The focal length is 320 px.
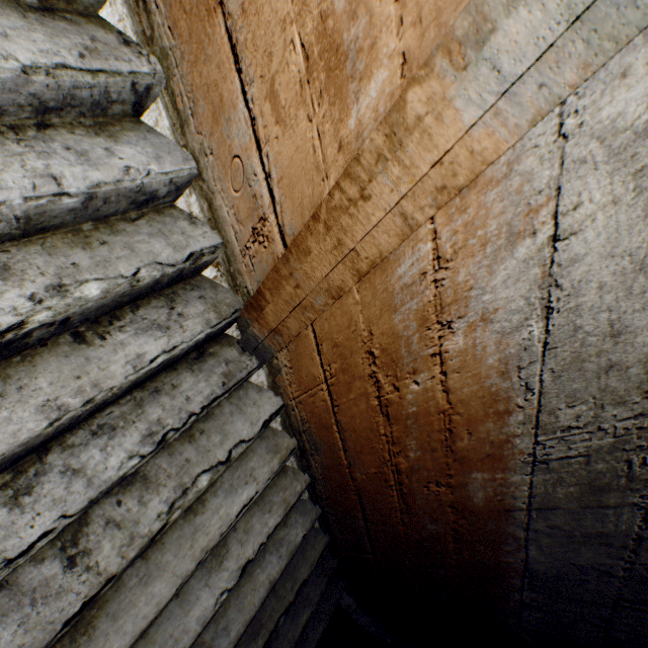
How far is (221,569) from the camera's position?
1.58m

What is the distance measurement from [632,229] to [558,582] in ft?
4.47

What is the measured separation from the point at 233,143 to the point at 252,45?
29 centimetres

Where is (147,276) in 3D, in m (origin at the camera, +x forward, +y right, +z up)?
(1.18, -0.64, 0.17)

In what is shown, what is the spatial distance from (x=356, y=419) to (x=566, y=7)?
4.50 feet

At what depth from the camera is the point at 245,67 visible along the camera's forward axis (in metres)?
0.97

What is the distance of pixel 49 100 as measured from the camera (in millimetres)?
961

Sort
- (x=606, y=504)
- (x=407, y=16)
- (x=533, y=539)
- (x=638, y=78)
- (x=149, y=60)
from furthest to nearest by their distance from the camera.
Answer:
(x=533, y=539), (x=149, y=60), (x=606, y=504), (x=407, y=16), (x=638, y=78)

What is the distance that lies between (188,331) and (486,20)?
127 cm

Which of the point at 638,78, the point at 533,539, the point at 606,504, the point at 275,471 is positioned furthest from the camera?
the point at 275,471

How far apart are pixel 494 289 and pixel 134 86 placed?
133 centimetres

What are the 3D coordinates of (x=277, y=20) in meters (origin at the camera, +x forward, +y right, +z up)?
(0.86, -0.12, 0.80)

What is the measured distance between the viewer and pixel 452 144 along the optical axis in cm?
72

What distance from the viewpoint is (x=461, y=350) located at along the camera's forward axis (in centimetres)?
102

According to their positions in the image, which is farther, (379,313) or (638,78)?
(379,313)

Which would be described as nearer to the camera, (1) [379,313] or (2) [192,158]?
(1) [379,313]

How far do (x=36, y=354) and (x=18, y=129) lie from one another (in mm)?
673

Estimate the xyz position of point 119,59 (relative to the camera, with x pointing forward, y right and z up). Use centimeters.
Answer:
(105, -66, 86)

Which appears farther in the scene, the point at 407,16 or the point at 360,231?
the point at 360,231

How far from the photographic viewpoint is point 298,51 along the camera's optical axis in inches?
34.1

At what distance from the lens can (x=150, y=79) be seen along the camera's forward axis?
1128mm

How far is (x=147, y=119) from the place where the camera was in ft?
4.00

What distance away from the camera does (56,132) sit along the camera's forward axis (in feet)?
3.31
